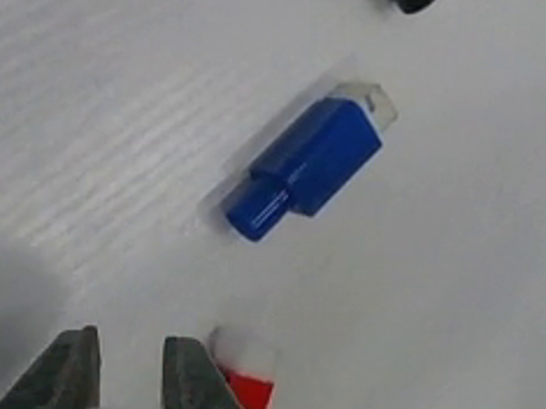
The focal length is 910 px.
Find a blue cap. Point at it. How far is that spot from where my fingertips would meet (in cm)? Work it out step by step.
Where the fingertips would meet: pixel (131, 349), depth ~ 14.9 cm
Blue cap: pixel (256, 207), depth ~ 17.7 cm
Ahead = object depth - fingertip depth = 17.7 - 14.9 = 2.8 cm
Right of the fingertips ~ 2.3 cm
Down from the fingertips ~ -2.4 cm
Total distance = sqrt(ahead**2 + right**2 + down**2) = sqrt(2.8**2 + 2.3**2 + (-2.4)**2) = 4.3 cm
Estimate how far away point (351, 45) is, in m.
0.19
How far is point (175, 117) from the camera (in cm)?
17.4
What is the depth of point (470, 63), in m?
0.21
